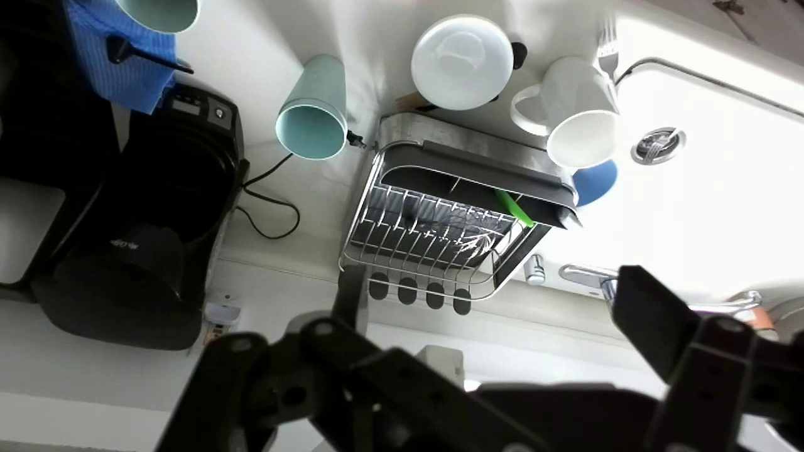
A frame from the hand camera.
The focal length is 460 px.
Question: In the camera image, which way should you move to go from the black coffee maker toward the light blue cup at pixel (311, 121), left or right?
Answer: Right

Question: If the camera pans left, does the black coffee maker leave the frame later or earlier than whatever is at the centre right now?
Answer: Later

